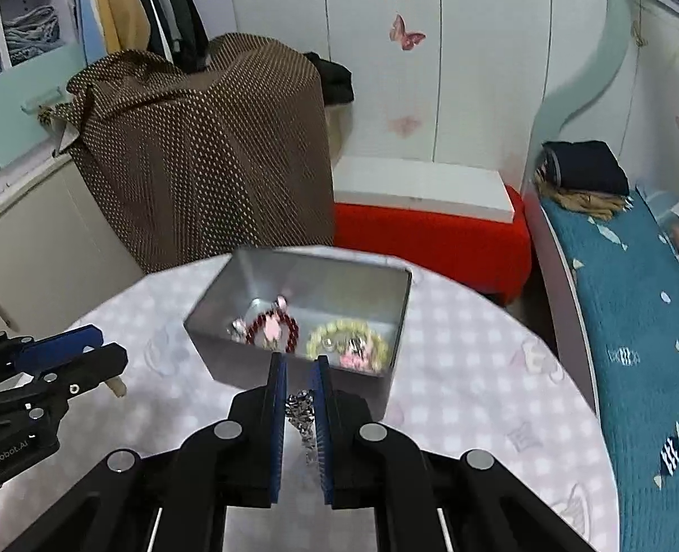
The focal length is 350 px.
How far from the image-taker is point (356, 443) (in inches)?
3.01

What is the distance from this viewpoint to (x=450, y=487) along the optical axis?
6.8cm

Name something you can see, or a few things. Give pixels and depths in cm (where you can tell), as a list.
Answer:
- box (298, 318): 30.5 cm
- silver chain (304, 422)

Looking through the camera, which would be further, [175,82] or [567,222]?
[567,222]

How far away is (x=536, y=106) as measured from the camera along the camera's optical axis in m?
0.998

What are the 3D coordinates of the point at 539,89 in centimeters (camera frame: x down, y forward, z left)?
(-64.9, 95.0, -73.2)

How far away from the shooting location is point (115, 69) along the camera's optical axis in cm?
67.1

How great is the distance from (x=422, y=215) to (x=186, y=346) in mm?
901

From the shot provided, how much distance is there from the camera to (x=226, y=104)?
0.569 meters

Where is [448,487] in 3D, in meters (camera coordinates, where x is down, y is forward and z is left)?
(0.049, 0.068, -0.027)

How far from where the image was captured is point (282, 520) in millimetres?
178

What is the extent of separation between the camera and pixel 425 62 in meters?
1.013

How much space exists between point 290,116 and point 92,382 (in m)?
0.759

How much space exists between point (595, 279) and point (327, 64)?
970mm

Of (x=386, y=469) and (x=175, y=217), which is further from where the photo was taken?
(x=175, y=217)

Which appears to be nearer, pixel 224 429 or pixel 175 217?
pixel 224 429

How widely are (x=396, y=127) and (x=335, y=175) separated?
1.010 feet

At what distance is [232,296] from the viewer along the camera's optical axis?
277 mm
